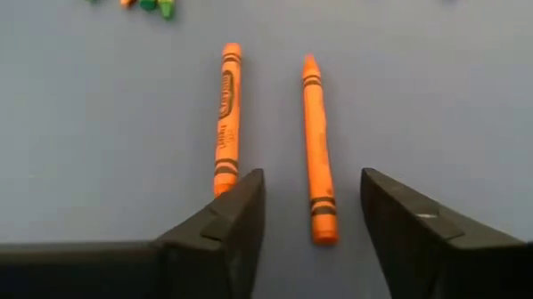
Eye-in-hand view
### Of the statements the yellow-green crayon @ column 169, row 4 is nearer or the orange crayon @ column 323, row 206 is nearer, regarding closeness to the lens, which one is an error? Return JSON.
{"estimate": "the yellow-green crayon is nearer"}

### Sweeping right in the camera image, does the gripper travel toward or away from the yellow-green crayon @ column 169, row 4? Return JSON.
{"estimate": "away from"}

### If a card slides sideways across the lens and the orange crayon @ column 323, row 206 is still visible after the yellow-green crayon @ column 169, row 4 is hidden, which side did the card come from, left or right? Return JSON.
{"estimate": "left"}

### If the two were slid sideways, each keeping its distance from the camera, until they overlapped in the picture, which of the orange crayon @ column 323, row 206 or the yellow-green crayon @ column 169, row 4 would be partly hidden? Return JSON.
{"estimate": "the yellow-green crayon"}

